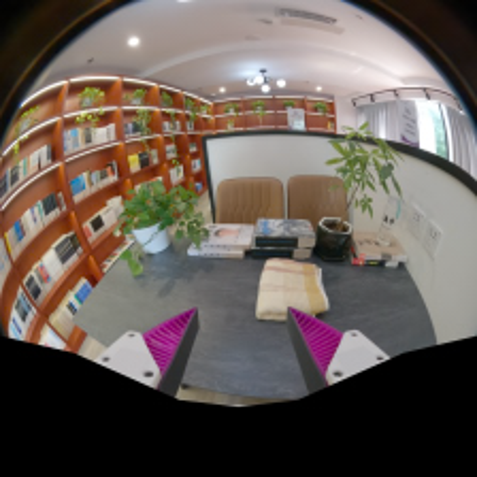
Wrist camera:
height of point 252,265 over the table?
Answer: 0.0 centimetres
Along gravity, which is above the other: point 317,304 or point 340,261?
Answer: point 317,304
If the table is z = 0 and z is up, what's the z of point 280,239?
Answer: 7.5 centimetres
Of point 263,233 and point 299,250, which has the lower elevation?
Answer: point 299,250
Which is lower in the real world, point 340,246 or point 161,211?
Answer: point 340,246
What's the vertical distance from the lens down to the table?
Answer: 40.1 centimetres
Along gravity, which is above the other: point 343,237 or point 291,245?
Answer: point 343,237
